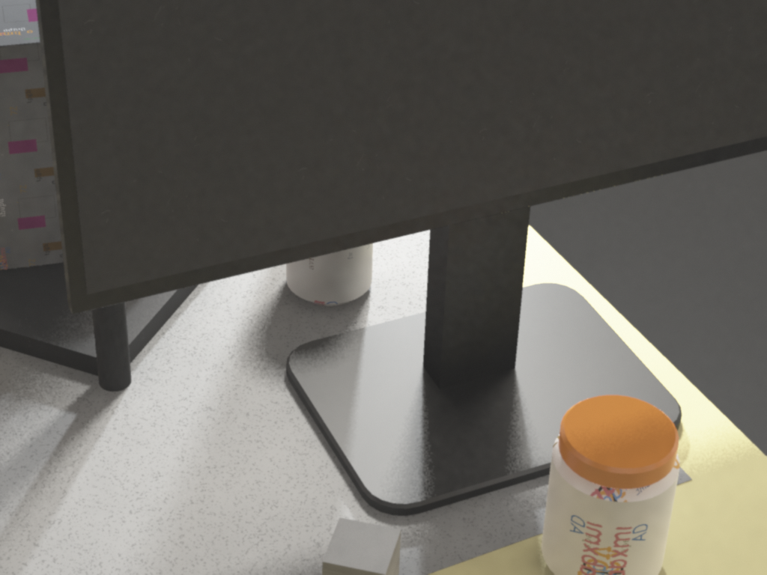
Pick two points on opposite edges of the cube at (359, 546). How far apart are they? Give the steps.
Physical span ≈ 3.9 cm
Opposite edges: (328, 546), (399, 546)
Span in the image = 399 - 328 = 71 px
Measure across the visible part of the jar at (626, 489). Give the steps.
Physical span ≈ 6.8 cm
Opposite edges: (549, 480), (674, 495)
Span in the image = √((674 - 549)² + (495 - 480)²) = 126 px
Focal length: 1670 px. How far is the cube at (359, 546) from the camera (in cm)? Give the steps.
Distance from the camera = focal length · physical span / span in the image = 1670 · 3.9 / 71 = 91.7 cm
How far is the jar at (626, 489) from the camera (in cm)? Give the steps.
Distance from the camera = focal length · physical span / span in the image = 1670 · 6.8 / 126 = 90.1 cm
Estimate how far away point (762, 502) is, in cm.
100.9
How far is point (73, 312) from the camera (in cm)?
90.3
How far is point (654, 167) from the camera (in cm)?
102.6
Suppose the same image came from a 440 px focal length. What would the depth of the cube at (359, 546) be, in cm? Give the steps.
Distance from the camera = focal length · physical span / span in the image = 440 · 3.9 / 71 = 24.2 cm
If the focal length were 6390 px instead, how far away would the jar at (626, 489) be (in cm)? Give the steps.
Distance from the camera = focal length · physical span / span in the image = 6390 · 6.8 / 126 = 344.9 cm
